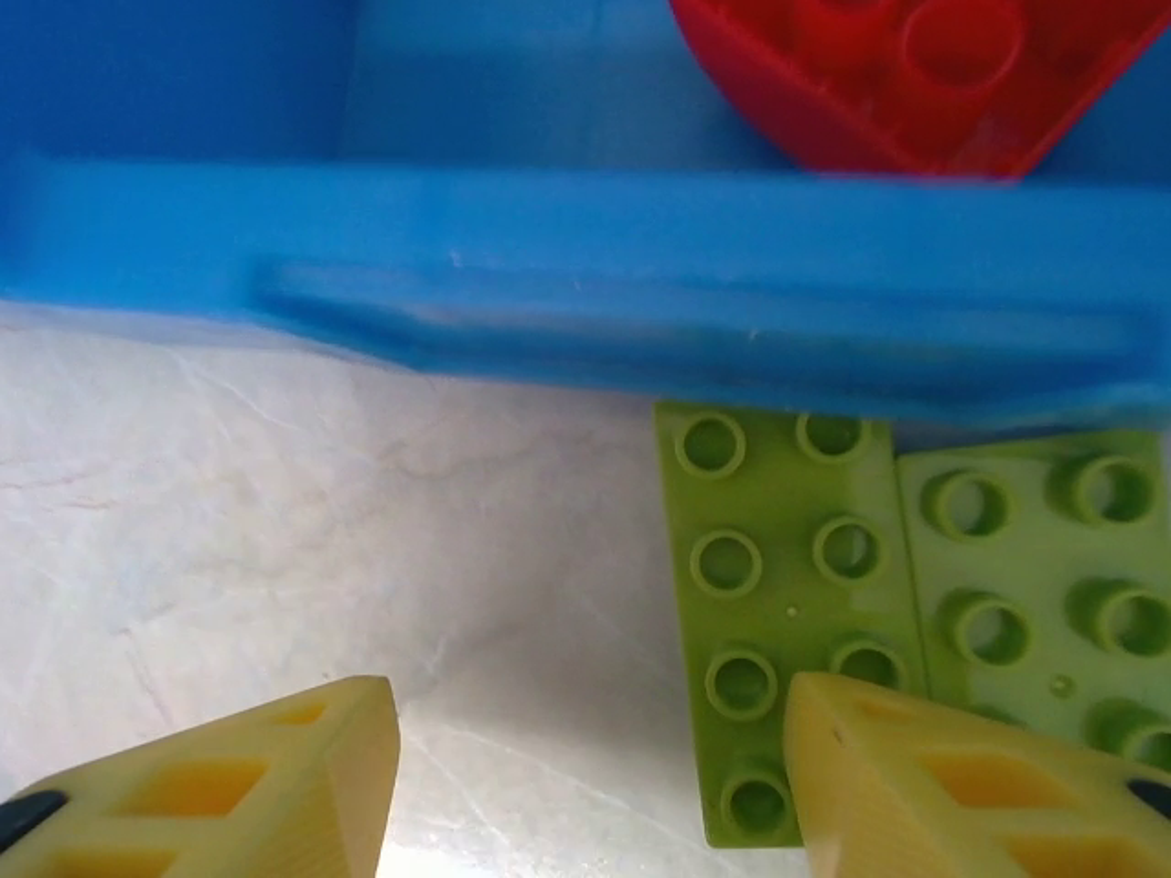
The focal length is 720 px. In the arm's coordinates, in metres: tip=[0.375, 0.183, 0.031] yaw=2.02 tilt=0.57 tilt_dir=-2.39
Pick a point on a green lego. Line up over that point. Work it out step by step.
Green lego: at (782, 502)
Spot straight below the gripper: (612, 676)
Error right in the picture ≈ 0.026 m
Error up in the picture ≈ 0.026 m
Picture right, in the arm's axes = (cos(yaw), sin(yaw)) = (cos(2.02), sin(2.02)) = (-0.434, 0.901)
Picture up, in the arm's axes = (-sin(yaw), cos(yaw)) = (-0.901, -0.434)
Move = error right * picture right + error up * picture up = 0.026 * (-0.434, 0.901) + 0.026 * (-0.901, -0.434) = (-0.035, 0.012) m
Target = tip + move = (0.375, 0.183) + (-0.035, 0.012) = (0.340, 0.195) m
Distance to move = sqrt((-0.035)^2 + 0.012^2) = 0.037 m
Lined up already (within 0.02 m)? 0.037 >= 0.02, so no
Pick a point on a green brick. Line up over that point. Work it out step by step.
Green brick: at (1038, 538)
Spot straight below the gripper: (612, 676)
Error right in the picture ≈ 0.058 m
Error up in the picture ≈ 0.021 m
Picture right, in the arm's axes = (cos(yaw), sin(yaw)) = (cos(2.02), sin(2.02)) = (-0.434, 0.901)
Picture up, in the arm's axes = (-sin(yaw), cos(yaw)) = (-0.901, -0.434)
Move = error right * picture right + error up * picture up = 0.058 * (-0.434, 0.901) + 0.021 * (-0.901, -0.434) = (-0.044, 0.043) m
Target = tip + move = (0.375, 0.183) + (-0.044, 0.043) = (0.331, 0.226) m
Distance to move = sqrt((-0.044)^2 + 0.043^2) = 0.062 m
Lined up already (within 0.02 m)? 0.062 >= 0.02, so no
